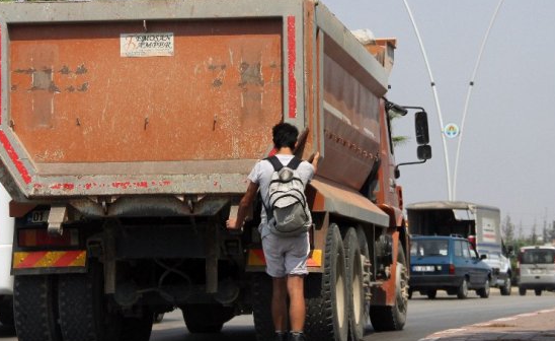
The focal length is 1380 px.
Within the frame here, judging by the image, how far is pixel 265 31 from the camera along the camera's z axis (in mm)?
11170

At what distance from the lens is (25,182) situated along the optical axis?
1125 centimetres

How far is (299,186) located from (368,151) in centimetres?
438

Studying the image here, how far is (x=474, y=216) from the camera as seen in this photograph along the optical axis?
153 ft

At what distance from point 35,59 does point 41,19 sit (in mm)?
325

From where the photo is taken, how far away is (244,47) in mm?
11184

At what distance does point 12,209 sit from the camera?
1154 centimetres

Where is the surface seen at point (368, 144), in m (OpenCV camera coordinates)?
(0.98, -0.28, 14.92)

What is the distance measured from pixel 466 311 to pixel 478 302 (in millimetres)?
7798

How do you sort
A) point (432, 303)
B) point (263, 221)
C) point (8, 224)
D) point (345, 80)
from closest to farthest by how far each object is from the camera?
point (263, 221), point (345, 80), point (8, 224), point (432, 303)

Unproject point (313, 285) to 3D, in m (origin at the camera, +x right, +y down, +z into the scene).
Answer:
(0.30, 0.96, 11.55)

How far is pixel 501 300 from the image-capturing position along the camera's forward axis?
35.1 m

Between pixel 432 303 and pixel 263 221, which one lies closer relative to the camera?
pixel 263 221

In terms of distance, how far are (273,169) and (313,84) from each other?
92cm

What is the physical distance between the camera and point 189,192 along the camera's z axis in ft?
36.2

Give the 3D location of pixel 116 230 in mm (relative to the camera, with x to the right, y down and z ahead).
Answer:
(-1337, 502, 11565)

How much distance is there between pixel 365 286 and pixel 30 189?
3914 mm

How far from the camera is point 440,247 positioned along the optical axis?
1455 inches

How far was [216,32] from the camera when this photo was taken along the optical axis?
1124cm

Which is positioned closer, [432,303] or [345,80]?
[345,80]

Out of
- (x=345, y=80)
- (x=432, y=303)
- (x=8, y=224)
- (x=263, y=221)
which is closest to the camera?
(x=263, y=221)

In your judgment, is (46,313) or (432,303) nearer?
(46,313)

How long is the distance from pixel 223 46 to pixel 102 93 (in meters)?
1.07
